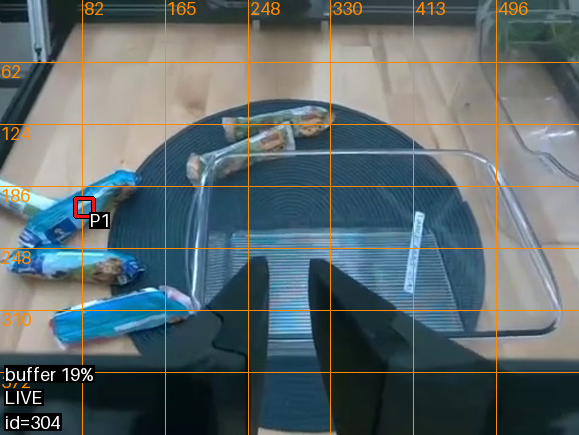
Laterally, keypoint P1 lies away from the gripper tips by 180 millimeters left.
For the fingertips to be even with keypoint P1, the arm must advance 274 millimeters.
